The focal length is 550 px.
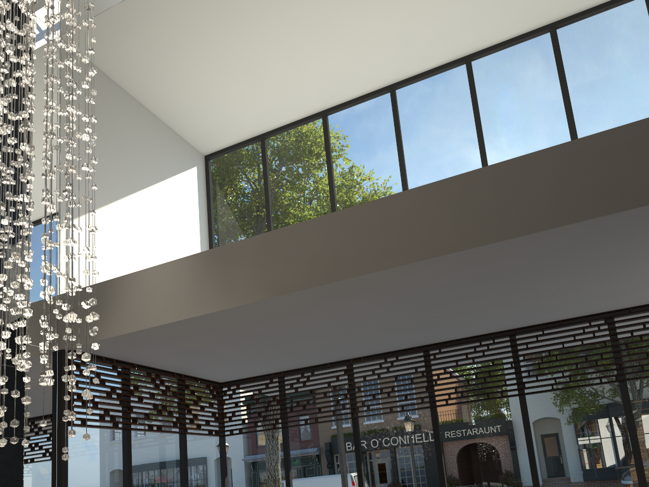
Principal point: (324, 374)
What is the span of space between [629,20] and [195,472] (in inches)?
252

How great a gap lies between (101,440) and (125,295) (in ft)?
4.58

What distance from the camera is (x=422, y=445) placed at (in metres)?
5.61

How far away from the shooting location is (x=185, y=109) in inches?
254

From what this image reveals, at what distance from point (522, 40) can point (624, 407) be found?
3.98 m

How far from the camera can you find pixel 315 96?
6.42m

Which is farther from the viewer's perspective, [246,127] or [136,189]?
[246,127]

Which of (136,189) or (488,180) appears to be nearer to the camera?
(488,180)

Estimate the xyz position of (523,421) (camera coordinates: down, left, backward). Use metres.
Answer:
(0.44, -1.90, -5.22)

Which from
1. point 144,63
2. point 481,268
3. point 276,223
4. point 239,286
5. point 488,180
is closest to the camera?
point 488,180

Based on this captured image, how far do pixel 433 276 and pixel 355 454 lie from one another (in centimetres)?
267

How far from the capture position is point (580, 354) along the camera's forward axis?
202 inches

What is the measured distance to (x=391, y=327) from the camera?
489 cm

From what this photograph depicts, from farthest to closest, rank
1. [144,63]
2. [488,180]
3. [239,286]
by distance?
[144,63], [239,286], [488,180]

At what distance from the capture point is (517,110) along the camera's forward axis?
5.70 meters

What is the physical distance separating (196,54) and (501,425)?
4882 millimetres

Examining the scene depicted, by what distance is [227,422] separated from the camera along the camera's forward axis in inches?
257

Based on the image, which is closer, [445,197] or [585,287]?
[445,197]

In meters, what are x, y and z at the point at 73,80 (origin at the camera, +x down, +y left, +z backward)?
(-1.61, 1.38, -2.99)

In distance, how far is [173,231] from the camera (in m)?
6.45

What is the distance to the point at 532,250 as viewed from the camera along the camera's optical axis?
343cm

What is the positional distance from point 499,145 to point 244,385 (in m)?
3.87

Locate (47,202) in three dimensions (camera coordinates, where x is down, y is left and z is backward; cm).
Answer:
(-89, 143, -283)
